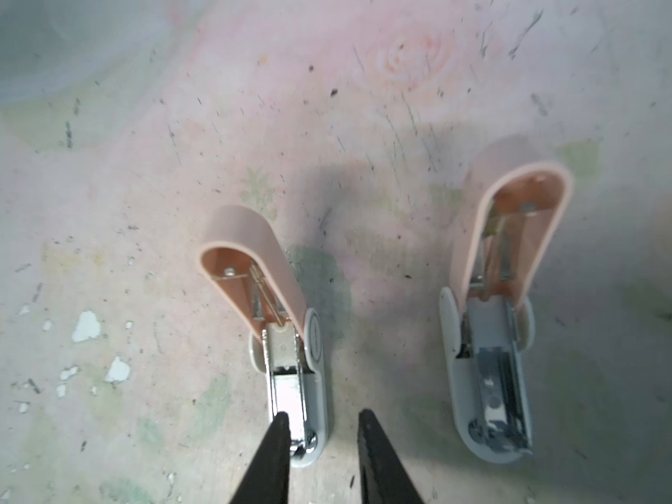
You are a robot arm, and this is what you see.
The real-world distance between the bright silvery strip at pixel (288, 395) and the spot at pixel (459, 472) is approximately 0.08 m.
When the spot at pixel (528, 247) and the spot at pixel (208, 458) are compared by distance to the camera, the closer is the spot at pixel (528, 247).
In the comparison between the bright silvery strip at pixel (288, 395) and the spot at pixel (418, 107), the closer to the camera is the bright silvery strip at pixel (288, 395).
